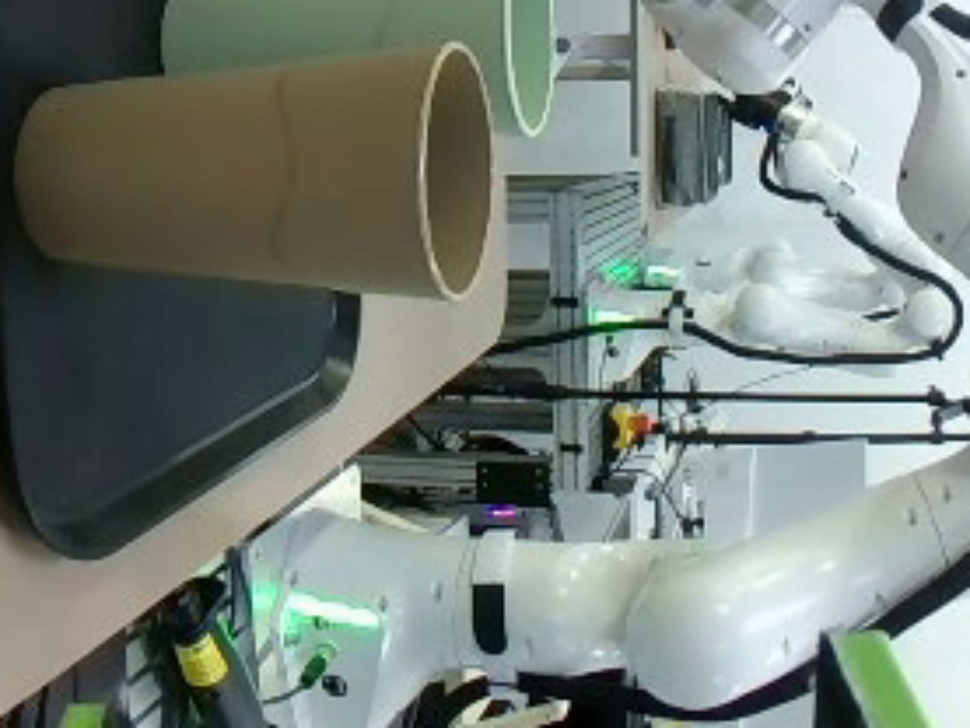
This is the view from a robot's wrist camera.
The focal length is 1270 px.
### With the gripper camera view in mind, would the tan cup at pixel 330,176 be wider than 6.4 inches?
(1) Yes
(2) No
2

### To get to the black tray at pixel 138,386 in this view, which way must the tan cup at pixel 330,176 slide, left or right?
(1) right
(2) left
2

### To drag the black tray at pixel 138,386 across to the tan cup at pixel 330,176, does it go up or down in the image?
(1) up
(2) down
1

